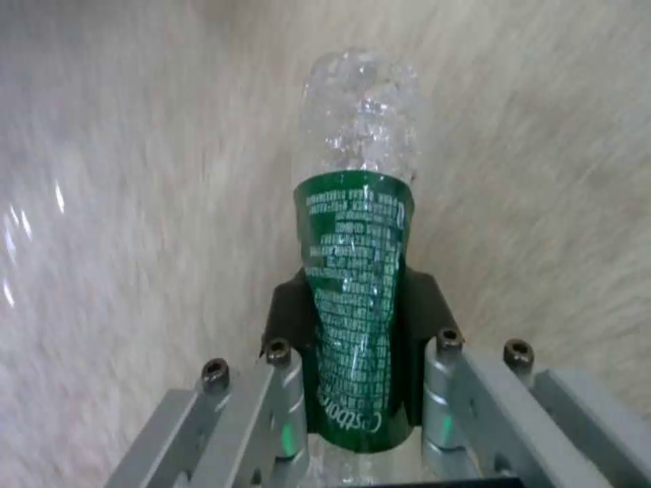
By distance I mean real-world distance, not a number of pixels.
Please determine how far apart the point at column 507, row 197 and the point at column 22, row 122 are. No need to be exact.

It's about 28 centimeters.

How far is the point at column 458, row 100 from me, looking through this camera? No need to be exact.

Close to 17 centimeters.

Depth reading at the point at column 253, row 282? No need to be exact.

It's roughly 18 centimeters from the lens.

